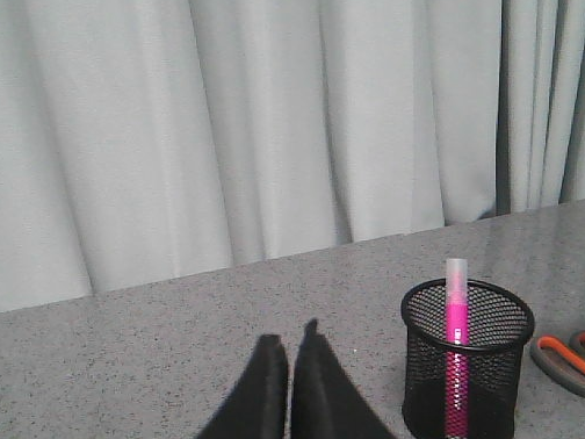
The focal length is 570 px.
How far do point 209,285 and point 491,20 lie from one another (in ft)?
1.507

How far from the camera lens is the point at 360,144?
672 millimetres

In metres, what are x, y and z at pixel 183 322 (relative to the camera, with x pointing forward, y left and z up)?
(0.571, 0.108, -0.102)

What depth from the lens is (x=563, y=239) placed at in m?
0.699

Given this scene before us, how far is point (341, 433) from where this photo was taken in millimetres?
77

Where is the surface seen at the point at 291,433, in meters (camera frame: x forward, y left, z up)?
(0.107, 0.000, -0.040)

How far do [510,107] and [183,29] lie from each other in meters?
0.440

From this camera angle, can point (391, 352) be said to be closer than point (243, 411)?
No

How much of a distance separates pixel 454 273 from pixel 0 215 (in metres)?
0.428

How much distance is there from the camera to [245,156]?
640 millimetres

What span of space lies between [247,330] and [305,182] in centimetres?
19.4

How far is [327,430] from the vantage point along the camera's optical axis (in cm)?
7.8

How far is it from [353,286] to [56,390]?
305 mm

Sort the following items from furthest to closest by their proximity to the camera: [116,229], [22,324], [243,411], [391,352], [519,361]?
[116,229] > [22,324] > [391,352] > [519,361] > [243,411]

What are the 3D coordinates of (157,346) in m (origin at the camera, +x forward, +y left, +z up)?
(0.538, 0.126, -0.119)

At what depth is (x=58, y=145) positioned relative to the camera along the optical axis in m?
0.583

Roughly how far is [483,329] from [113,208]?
403 mm

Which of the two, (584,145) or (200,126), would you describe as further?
(584,145)

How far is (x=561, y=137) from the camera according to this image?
0.795m

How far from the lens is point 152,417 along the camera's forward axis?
456 millimetres

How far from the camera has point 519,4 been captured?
0.690 m

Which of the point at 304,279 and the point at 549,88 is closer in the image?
the point at 304,279

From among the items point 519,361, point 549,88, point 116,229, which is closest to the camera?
point 519,361
